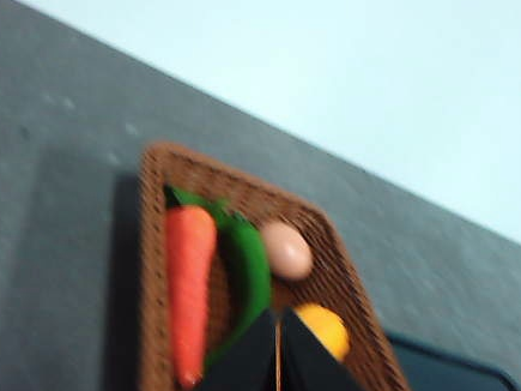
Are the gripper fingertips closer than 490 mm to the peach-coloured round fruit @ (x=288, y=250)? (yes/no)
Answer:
Yes.
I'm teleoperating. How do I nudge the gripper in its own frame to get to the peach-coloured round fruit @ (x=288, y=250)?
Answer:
Right 7 mm, down 138 mm and forward 314 mm.
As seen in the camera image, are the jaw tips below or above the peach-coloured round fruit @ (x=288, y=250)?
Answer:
Below.
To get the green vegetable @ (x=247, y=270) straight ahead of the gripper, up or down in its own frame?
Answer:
Down.
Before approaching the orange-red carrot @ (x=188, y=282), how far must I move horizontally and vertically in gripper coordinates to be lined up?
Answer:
Left 62 mm and down 113 mm.
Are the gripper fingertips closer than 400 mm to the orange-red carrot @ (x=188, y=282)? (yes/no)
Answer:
Yes.
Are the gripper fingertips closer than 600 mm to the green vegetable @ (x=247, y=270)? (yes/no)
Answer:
Yes.
